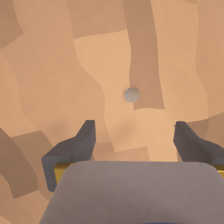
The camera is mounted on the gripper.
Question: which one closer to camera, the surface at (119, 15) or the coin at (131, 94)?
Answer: surface at (119, 15)

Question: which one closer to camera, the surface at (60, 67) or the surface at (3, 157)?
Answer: surface at (60, 67)

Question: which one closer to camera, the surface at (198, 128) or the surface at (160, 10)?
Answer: surface at (160, 10)

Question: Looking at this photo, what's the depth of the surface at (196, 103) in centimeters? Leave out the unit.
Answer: 20.0

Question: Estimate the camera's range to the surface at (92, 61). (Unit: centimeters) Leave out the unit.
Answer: 17.6

